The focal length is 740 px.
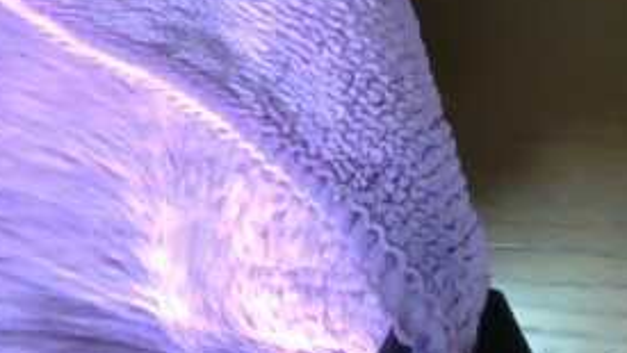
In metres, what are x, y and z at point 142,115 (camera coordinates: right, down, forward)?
(-0.034, -0.013, 0.159)

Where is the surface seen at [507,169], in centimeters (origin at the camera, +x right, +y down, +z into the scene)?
(3.7, -0.1, 14.0)

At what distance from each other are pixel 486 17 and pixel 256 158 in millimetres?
51

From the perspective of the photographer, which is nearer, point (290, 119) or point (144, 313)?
point (290, 119)

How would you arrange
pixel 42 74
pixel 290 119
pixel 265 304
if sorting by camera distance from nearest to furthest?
pixel 290 119 < pixel 265 304 < pixel 42 74

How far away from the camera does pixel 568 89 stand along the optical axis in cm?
13.3

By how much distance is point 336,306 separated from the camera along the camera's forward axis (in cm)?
13.6

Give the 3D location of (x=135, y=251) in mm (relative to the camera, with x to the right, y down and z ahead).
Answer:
(-35, 15, 164)

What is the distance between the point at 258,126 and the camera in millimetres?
133

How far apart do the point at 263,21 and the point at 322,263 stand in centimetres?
4.4

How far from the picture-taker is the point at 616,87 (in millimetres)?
130

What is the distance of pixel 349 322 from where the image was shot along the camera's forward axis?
13.6 centimetres

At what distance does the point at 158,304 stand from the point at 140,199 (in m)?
0.022

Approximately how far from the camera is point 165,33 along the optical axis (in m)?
0.149

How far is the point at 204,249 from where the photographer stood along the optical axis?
6.04 inches

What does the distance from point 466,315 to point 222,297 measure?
0.078 metres

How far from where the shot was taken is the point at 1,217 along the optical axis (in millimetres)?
180

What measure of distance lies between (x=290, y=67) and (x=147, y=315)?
0.065 meters

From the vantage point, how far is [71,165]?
6.70 inches

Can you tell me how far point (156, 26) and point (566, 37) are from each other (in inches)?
3.14

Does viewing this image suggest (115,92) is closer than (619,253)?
No

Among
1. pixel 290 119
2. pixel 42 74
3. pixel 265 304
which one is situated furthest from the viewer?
pixel 42 74

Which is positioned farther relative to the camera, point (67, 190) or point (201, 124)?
point (67, 190)
